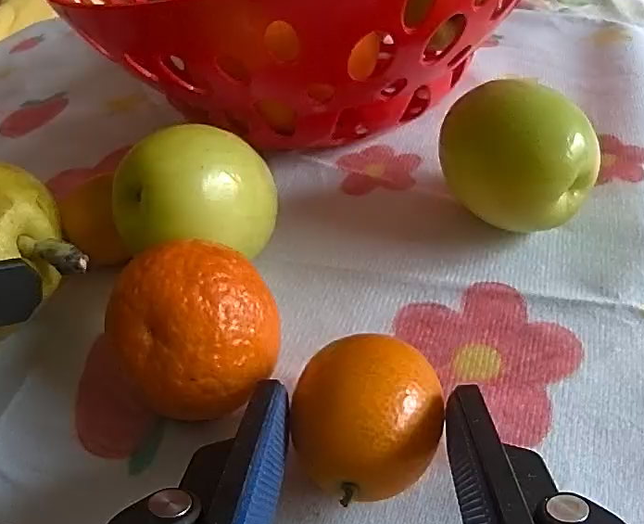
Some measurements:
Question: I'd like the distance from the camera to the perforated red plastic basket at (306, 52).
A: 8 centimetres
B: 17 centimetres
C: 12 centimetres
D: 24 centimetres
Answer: B

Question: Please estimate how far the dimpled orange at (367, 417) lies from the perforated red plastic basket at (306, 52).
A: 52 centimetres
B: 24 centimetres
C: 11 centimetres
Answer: C

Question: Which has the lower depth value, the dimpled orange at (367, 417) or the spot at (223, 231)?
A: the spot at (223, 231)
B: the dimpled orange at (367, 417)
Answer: B

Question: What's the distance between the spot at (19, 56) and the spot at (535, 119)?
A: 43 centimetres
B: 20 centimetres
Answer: A

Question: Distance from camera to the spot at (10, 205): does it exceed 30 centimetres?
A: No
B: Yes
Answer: A

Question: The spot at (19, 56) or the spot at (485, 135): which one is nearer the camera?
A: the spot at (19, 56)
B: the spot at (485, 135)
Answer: B

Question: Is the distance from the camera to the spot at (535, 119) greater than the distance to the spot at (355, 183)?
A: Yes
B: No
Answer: B

